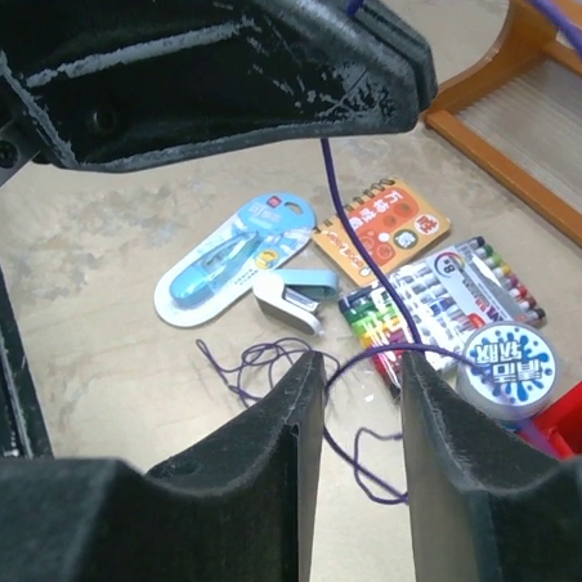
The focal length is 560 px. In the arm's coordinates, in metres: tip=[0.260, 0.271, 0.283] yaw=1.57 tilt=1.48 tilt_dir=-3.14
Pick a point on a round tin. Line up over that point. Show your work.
Round tin: at (506, 384)
Where the gripper would land: (394, 548)
Gap right in the picture ≈ 0.077 m
Gap up in the picture ≈ 0.084 m
Picture right, in the arm's axes = (cos(yaw), sin(yaw)) = (cos(1.57), sin(1.57)) = (0.001, 1.000)
Picture up, in the arm's axes = (-sin(yaw), cos(yaw)) = (-1.000, 0.001)
Move = gap right × picture right + gap up × picture up = 0.077 × (0.001, 1.000) + 0.084 × (-1.000, 0.001) = (-0.084, 0.077) m
Target = tip + move = (0.260, 0.271) + (-0.084, 0.077) = (0.176, 0.348) m
Distance to move = √((-0.084)² + 0.077²) = 0.114 m
Lined up before moving (within 0.02 m)? 0.114 ≥ 0.02, so no
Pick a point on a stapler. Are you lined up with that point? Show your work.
Stapler: at (290, 290)
Where the gripper would land: (394, 548)
Gap right in the picture ≈ -0.078 m
Gap up in the picture ≈ 0.195 m
Picture right, in the arm's axes = (cos(yaw), sin(yaw)) = (cos(1.57), sin(1.57)) = (0.001, 1.000)
Picture up, in the arm's axes = (-sin(yaw), cos(yaw)) = (-1.000, 0.001)
Move = gap right × picture right + gap up × picture up = -0.078 × (0.001, 1.000) + 0.195 × (-1.000, 0.001) = (-0.195, -0.078) m
Target = tip + move = (0.260, 0.271) + (-0.195, -0.078) = (0.065, 0.193) m
Distance to move = √((-0.195)² + (-0.078)²) = 0.210 m
Lined up (within 0.02 m)? 0.210 ≥ 0.02, so no
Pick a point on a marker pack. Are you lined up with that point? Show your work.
Marker pack: at (460, 287)
Where the gripper would land: (394, 548)
Gap right in the picture ≈ 0.061 m
Gap up in the picture ≈ 0.196 m
Picture right, in the arm's axes = (cos(yaw), sin(yaw)) = (cos(1.57), sin(1.57)) = (0.001, 1.000)
Picture up, in the arm's axes = (-sin(yaw), cos(yaw)) = (-1.000, 0.001)
Move = gap right × picture right + gap up × picture up = 0.061 × (0.001, 1.000) + 0.196 × (-1.000, 0.001) = (-0.196, 0.061) m
Target = tip + move = (0.260, 0.271) + (-0.196, 0.061) = (0.064, 0.332) m
Distance to move = √((-0.196)² + 0.061²) = 0.205 m
Lined up (within 0.02 m)? 0.205 ≥ 0.02, so no
